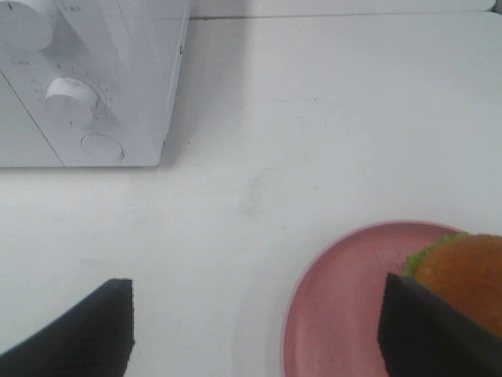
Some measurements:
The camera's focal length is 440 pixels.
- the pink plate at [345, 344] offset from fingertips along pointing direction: 174 millimetres.
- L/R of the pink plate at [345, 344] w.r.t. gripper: Right.
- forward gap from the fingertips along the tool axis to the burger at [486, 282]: 121 millimetres.
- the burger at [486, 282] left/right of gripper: Right.
